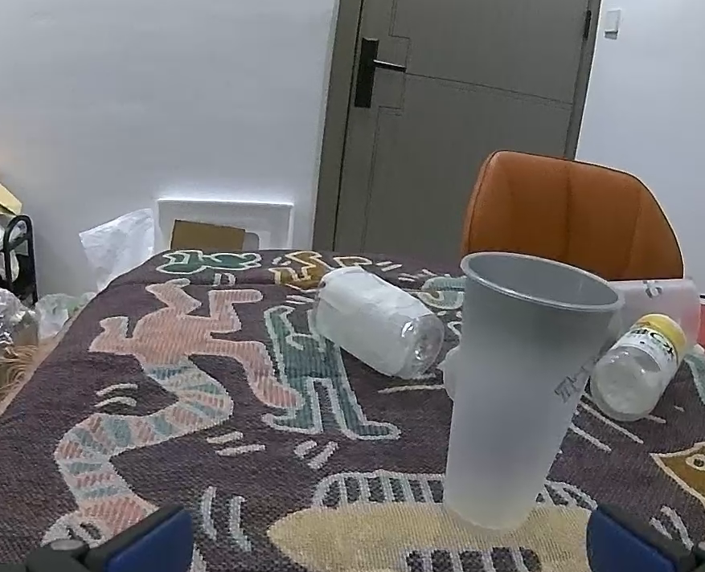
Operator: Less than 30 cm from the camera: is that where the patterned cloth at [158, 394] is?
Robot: no
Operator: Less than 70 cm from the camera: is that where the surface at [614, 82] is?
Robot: no
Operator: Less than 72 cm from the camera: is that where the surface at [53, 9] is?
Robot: no
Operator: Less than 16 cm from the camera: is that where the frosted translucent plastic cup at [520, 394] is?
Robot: no
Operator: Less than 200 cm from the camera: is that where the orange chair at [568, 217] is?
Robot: yes
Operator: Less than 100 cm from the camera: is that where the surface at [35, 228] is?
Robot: no
